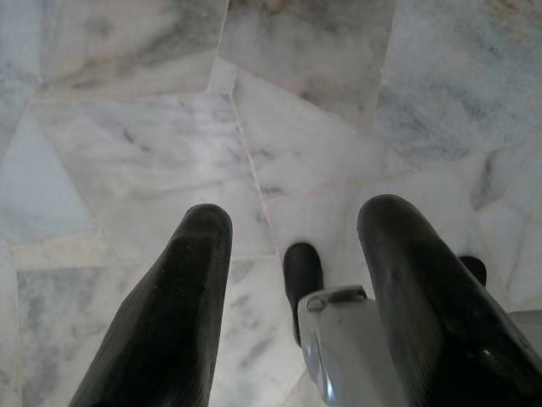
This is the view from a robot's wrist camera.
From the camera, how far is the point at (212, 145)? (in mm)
645
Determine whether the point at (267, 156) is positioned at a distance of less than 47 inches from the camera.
yes
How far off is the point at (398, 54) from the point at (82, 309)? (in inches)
30.2
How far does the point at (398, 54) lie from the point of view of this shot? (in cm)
63.9
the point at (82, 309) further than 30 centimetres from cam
yes
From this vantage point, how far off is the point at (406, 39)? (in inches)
25.2
